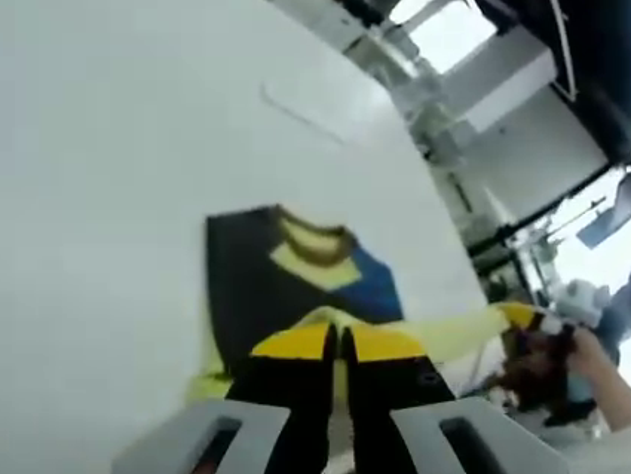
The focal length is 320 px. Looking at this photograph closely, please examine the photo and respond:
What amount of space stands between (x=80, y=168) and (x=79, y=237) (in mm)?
68

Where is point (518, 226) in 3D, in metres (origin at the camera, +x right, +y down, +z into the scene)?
(0.744, -0.015, 0.988)

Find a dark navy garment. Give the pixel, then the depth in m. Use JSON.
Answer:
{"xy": [248, 281], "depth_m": 0.313}

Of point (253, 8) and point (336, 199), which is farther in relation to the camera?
point (253, 8)

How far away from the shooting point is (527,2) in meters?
2.550

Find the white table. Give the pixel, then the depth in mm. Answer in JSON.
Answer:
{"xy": [73, 138], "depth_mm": 228}

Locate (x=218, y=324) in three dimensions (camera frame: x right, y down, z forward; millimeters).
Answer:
(-86, 80, 267)

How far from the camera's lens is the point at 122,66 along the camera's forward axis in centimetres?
30.3

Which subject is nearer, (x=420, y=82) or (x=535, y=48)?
(x=420, y=82)

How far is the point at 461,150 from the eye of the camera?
358.6 cm

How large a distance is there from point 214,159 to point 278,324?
20.7 centimetres

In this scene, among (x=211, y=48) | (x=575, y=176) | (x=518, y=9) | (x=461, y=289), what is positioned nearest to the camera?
(x=211, y=48)

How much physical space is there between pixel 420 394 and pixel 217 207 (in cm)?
30.5

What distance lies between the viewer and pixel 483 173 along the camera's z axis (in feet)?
15.100

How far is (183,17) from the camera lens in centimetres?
44.3

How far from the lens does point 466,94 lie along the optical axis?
3.743 meters

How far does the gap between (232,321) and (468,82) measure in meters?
4.710

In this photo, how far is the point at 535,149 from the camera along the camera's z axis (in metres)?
3.983

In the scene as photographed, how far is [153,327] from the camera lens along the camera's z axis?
0.226 metres
